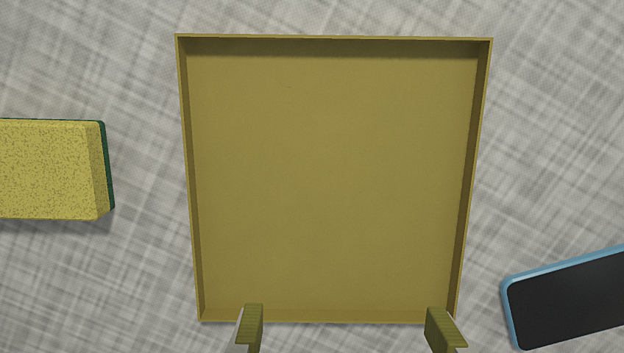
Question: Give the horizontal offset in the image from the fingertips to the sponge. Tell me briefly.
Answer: 0.184 metres left.

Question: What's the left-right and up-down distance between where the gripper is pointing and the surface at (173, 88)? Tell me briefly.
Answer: Roughly 0.107 metres left and 0.085 metres up.

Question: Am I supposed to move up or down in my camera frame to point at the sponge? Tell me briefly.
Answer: Head up to aim at the sponge.

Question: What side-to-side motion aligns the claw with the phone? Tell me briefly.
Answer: About 0.196 metres right, I think.

